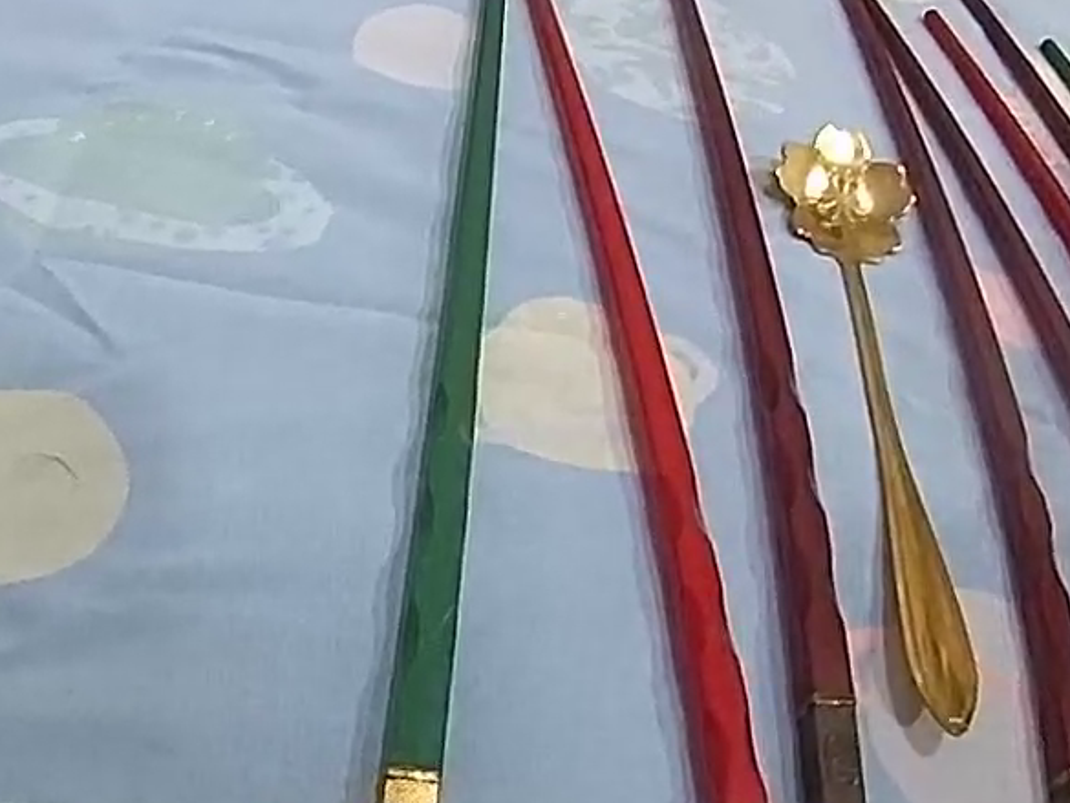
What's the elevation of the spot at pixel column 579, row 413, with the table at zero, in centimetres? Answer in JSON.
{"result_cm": 0.0}

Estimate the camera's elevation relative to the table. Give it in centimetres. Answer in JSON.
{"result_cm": 13.6}

